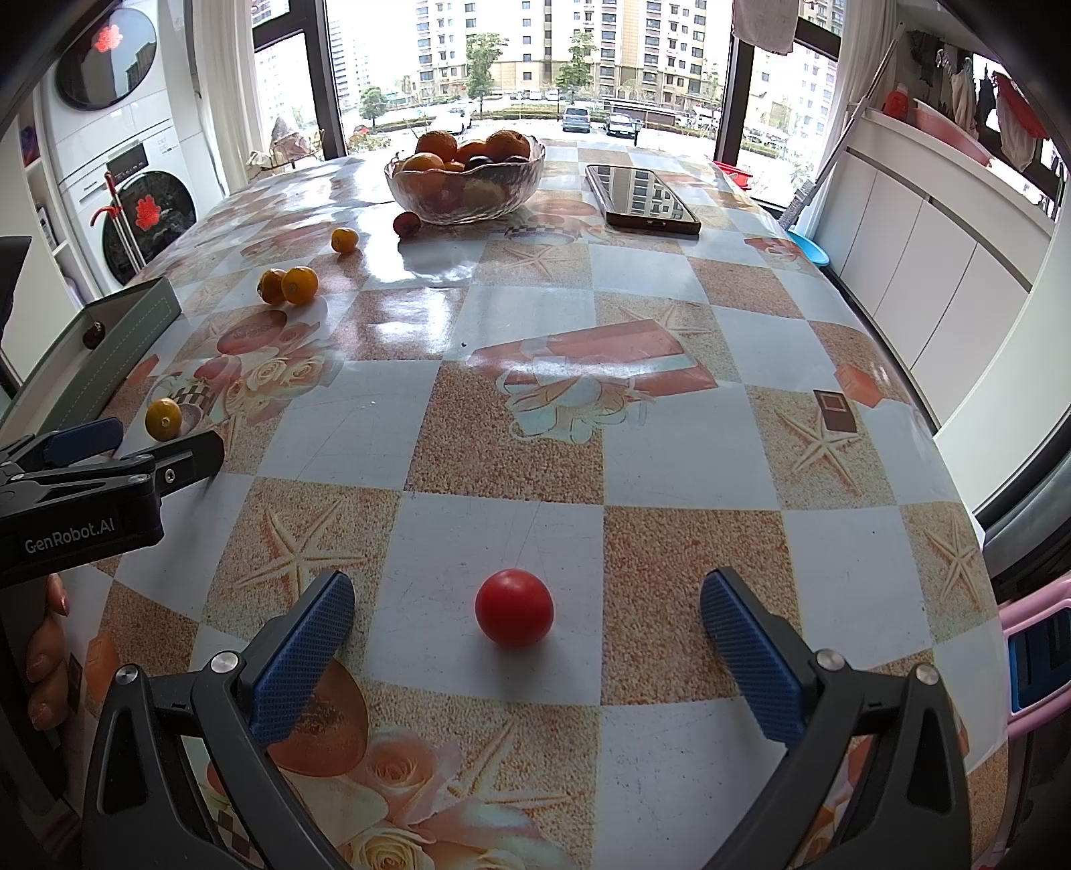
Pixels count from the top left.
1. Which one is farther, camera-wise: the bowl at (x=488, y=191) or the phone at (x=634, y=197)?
the phone
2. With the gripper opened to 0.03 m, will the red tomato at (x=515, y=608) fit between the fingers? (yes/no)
yes
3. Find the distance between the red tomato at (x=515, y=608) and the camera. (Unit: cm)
9 cm
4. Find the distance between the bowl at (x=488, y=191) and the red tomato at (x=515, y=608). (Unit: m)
0.26 m
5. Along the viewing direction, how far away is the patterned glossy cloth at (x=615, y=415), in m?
0.15 m
